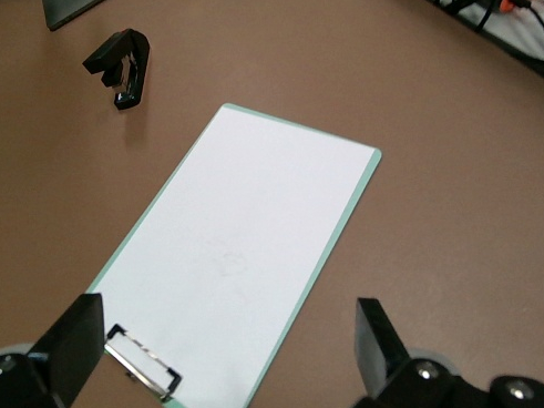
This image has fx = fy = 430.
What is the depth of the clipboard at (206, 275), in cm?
43.7
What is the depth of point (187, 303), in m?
0.419
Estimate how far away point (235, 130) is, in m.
0.528
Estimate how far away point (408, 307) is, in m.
0.353
